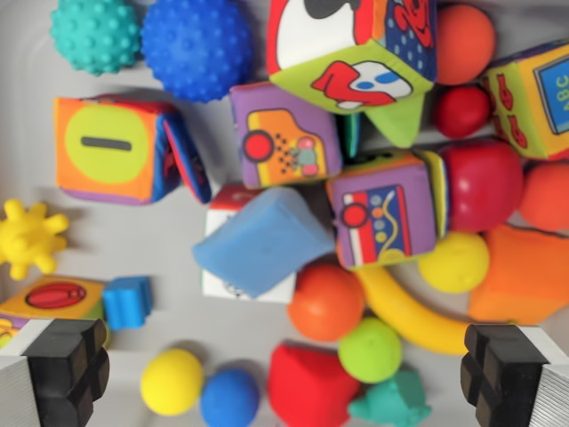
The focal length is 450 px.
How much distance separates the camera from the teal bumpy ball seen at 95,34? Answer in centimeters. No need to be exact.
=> Estimated at 35 cm.
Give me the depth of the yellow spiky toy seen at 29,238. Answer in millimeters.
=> Somewhere near 403 mm.
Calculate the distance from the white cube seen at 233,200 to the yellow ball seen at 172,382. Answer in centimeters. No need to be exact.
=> Somewhere around 19 cm.
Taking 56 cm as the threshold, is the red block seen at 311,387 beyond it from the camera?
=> nope
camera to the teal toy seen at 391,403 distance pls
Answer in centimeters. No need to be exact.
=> Looks like 44 cm.
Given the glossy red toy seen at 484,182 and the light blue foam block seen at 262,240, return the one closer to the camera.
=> Looks like the light blue foam block.
